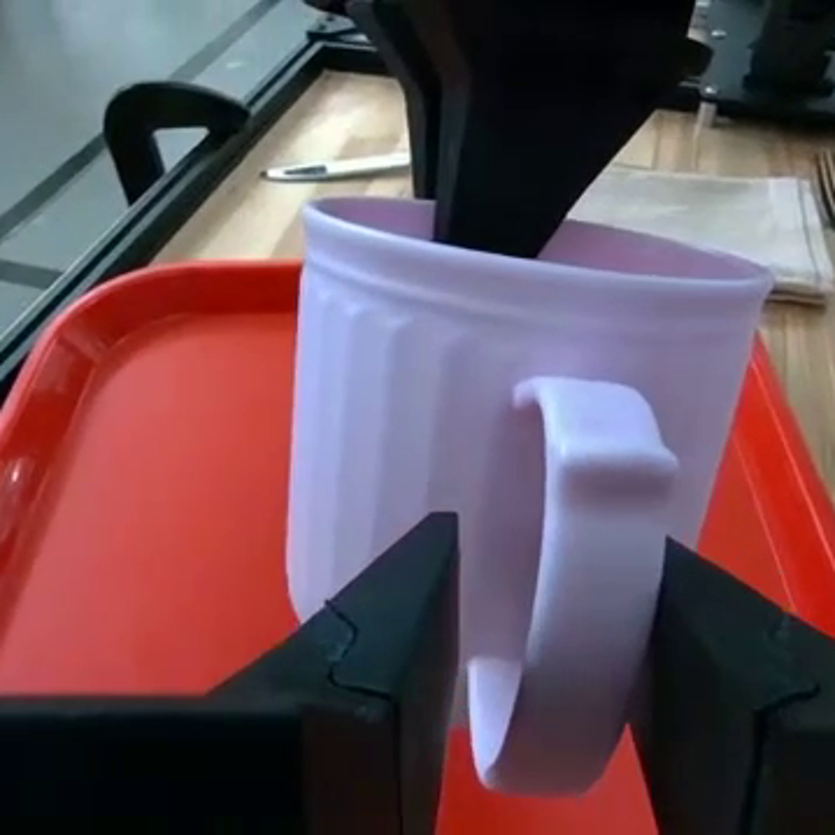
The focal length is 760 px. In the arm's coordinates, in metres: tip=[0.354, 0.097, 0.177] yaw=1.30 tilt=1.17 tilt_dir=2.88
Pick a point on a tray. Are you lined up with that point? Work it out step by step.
Tray: pixel (140, 533)
Spot straight below the gripper: below the picture
Gap right in the picture ~ -0.156 m
Gap up in the picture ~ 0.137 m
Picture right, in the arm's axes = (cos(yaw), sin(yaw)) = (cos(1.30), sin(1.30)) = (0.267, 0.964)
Picture up, in the arm's axes = (-sin(yaw), cos(yaw)) = (-0.964, 0.267)
Move = gap right * picture right + gap up * picture up = -0.156 * (0.267, 0.964) + 0.137 * (-0.964, 0.267) = (-0.174, -0.114) m
Target = tip + move = (0.354, 0.097) + (-0.174, -0.114) = (0.180, -0.017) m
Length of the move = sqrt((-0.174)**2 + (-0.114)**2) = 0.208 m
Lined up (within 0.02 m)? 0.208 >= 0.02, so no
